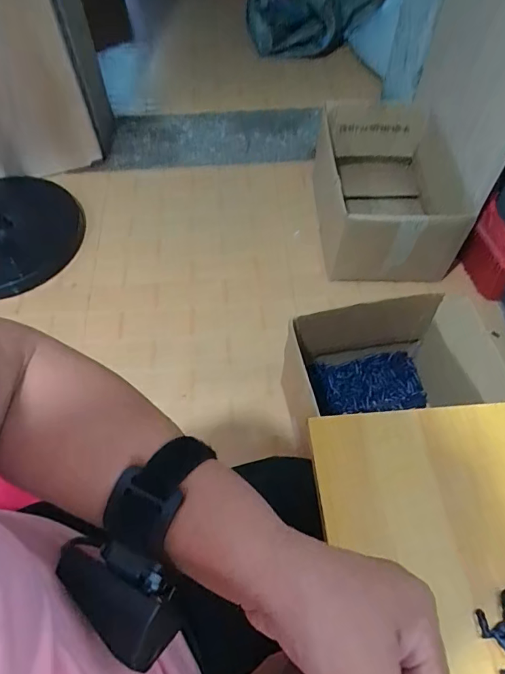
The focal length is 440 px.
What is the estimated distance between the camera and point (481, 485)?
13.72 inches

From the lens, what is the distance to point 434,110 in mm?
1141

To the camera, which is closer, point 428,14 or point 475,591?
point 475,591

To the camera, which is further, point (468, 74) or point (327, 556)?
point (468, 74)

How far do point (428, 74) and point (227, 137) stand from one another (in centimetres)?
56.9

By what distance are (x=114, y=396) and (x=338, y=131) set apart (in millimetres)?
1074

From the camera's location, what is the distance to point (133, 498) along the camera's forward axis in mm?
223

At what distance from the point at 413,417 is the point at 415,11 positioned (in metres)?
1.190

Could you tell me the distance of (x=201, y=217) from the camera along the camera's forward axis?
1.241 metres

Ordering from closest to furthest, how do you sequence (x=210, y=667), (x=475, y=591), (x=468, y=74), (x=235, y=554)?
(x=235, y=554), (x=475, y=591), (x=210, y=667), (x=468, y=74)

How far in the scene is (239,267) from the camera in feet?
3.772

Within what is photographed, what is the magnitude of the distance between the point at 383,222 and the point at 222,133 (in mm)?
644

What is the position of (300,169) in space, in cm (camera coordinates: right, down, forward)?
(13.2, -45.9, 120.2)

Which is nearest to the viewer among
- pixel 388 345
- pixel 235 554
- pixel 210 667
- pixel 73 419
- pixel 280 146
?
pixel 235 554

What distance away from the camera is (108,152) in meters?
1.304

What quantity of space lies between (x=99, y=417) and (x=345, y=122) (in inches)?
42.66

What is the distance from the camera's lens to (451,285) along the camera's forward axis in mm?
1081

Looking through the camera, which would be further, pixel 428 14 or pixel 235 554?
pixel 428 14

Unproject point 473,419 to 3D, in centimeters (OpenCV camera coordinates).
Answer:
(18.8, 7.0, 37.3)

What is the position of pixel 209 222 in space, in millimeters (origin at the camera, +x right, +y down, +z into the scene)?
(-121, -323, 1236)

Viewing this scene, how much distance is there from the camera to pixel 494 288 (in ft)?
3.345

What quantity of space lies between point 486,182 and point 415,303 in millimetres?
333

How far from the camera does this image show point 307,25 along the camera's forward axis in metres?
1.440
